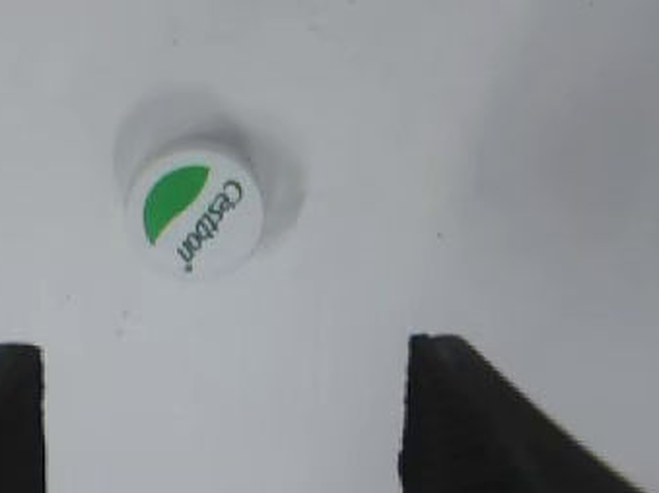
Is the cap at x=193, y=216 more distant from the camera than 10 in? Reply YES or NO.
NO

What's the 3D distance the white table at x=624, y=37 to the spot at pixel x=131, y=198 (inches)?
4.3 in

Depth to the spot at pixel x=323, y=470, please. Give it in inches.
9.2 in

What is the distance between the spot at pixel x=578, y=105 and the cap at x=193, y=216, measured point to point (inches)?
3.4 in

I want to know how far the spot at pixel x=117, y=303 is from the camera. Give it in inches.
8.4 in

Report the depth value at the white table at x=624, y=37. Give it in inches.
8.2 in

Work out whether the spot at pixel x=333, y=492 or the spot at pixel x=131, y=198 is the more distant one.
The spot at pixel x=333, y=492

